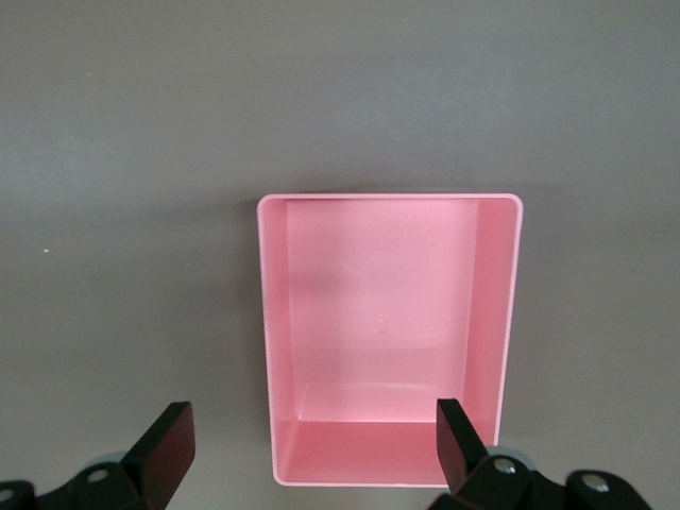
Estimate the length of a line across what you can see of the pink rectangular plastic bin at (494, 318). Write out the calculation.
Real size ≈ 32.6 cm
Opposite edges: (389, 194), (389, 486)
Size in pixels = 486 − 194 = 292 px
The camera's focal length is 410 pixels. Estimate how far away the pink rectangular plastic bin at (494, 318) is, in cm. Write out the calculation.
Distance = focal length × real size ÷ size in pixels = 410 × 32.6 ÷ 292 = 45.8 cm
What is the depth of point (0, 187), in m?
0.477
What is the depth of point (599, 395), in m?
0.524
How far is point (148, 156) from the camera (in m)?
0.463
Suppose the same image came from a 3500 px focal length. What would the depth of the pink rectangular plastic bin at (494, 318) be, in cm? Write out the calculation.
Distance = focal length × real size ÷ size in pixels = 3500 × 32.6 ÷ 292 = 390.8 cm
